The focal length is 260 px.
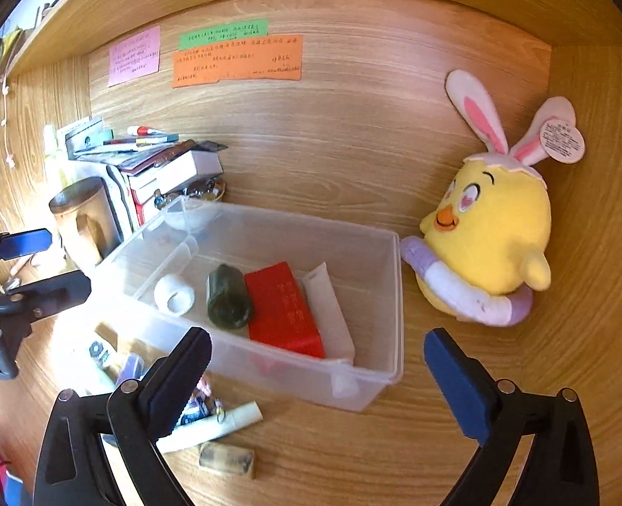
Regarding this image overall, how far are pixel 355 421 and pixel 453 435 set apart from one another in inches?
3.43

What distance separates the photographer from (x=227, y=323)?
0.205 metres

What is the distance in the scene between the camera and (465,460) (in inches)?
5.23

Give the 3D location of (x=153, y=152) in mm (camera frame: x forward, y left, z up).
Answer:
(303, 224, 144)

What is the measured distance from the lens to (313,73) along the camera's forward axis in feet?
0.870

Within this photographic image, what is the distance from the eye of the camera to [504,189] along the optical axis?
0.576ft

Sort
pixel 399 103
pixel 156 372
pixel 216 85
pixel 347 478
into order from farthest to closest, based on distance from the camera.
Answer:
pixel 216 85 → pixel 399 103 → pixel 347 478 → pixel 156 372

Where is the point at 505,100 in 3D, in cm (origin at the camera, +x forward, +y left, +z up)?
(21.0, -23.4, 18.8)

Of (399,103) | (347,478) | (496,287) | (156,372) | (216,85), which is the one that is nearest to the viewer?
(156,372)

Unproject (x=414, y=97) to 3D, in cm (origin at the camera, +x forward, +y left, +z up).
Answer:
(25.3, -12.1, 18.4)

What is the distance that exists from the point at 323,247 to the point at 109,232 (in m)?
0.290

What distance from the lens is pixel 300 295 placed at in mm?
248

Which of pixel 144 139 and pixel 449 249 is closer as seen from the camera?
pixel 449 249

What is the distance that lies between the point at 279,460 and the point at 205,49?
46.6cm

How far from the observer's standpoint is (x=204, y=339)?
0.317 ft

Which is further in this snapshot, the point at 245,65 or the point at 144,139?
the point at 144,139

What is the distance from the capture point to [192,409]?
0.153 m

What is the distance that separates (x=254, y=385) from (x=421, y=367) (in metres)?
0.150

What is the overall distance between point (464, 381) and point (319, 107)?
0.319 metres

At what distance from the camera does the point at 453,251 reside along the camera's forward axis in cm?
20.8

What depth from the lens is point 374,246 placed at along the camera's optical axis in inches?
10.37

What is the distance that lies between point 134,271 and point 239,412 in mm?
173

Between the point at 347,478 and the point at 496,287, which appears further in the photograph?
the point at 496,287
